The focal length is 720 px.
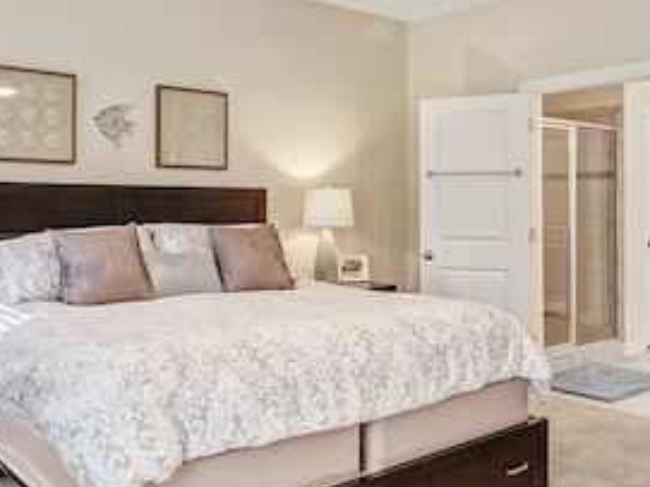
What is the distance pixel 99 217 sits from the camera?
161 inches

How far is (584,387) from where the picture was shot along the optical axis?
5.23 metres

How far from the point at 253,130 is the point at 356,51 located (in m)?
1.21

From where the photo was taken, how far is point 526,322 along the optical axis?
503 centimetres

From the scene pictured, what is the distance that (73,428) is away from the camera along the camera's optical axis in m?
2.01

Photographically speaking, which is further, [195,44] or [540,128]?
[540,128]

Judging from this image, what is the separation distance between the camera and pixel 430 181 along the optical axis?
5.43m

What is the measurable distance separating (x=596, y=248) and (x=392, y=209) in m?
1.80

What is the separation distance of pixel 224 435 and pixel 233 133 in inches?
117

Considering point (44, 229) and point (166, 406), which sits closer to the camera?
point (166, 406)

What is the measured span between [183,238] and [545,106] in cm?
378

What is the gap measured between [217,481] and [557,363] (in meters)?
4.20

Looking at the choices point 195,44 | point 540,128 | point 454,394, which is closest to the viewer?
point 454,394

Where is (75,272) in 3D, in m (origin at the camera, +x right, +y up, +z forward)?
(-1.12, -0.12, 3.18)

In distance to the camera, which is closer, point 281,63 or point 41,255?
point 41,255

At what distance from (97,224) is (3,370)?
170 cm

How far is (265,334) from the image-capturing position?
2439 millimetres

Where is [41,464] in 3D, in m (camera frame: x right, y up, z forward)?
(-0.91, -0.70, 2.31)

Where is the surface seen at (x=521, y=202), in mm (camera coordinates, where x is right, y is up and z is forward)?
(1344, 291, 4998)

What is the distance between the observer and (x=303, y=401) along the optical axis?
236 centimetres

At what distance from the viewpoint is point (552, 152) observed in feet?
19.2

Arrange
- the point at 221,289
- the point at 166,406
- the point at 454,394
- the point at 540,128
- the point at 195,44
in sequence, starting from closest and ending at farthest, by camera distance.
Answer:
the point at 166,406, the point at 454,394, the point at 221,289, the point at 195,44, the point at 540,128

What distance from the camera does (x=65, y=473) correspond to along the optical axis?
7.10 feet
